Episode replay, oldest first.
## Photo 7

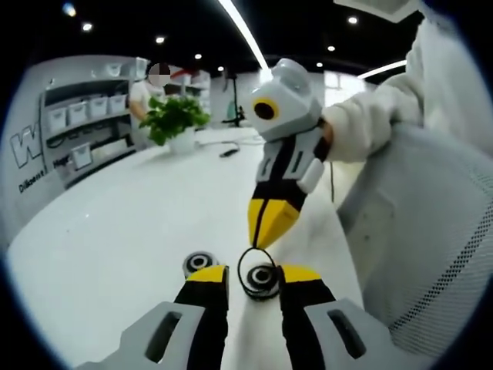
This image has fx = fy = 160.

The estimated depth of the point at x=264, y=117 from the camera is 163 mm.
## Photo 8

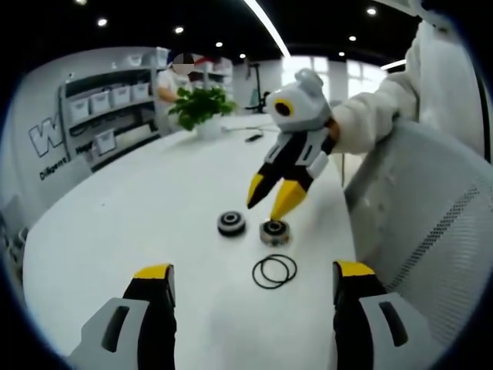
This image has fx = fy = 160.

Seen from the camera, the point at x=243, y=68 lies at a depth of 3709 mm.
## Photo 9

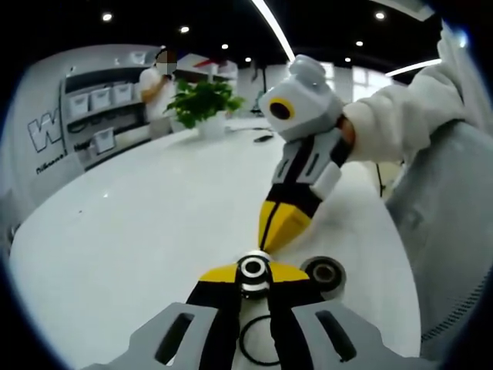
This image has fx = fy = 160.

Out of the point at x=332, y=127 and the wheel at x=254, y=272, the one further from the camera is the point at x=332, y=127.
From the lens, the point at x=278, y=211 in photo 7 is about 136 mm away.
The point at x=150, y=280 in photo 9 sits 123 mm from the camera.
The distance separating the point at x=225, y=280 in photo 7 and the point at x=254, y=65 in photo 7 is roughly 5181 mm.
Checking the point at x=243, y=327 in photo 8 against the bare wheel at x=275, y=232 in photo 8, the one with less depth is the point at x=243, y=327 in photo 8.
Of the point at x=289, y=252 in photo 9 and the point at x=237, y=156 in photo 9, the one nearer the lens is the point at x=289, y=252 in photo 9.
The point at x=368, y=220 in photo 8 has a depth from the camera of 237 mm.
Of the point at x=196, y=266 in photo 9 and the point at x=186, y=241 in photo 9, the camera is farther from the point at x=186, y=241 in photo 9.
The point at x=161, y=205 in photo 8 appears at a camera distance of 314 mm.
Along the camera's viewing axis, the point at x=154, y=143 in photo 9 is 842 mm out.
